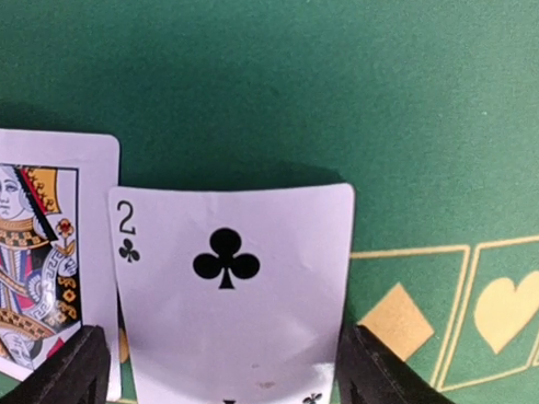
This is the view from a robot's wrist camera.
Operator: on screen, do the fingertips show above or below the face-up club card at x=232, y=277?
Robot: Below.
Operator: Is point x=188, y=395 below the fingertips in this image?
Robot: Yes.
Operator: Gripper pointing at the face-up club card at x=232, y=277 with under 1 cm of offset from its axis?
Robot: No.
